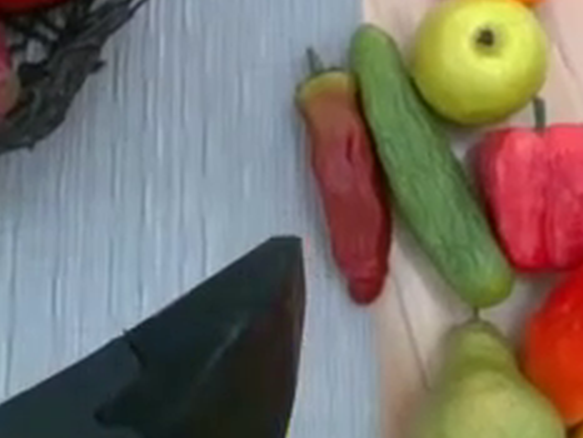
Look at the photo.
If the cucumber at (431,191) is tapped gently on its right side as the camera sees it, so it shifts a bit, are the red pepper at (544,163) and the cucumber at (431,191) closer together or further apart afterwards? further apart
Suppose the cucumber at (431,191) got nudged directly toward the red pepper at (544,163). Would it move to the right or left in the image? right
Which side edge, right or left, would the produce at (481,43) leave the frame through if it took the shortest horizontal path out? right
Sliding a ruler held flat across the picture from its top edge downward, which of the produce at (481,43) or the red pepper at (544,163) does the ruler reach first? the produce
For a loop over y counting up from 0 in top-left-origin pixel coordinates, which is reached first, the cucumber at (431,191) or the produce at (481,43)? the produce
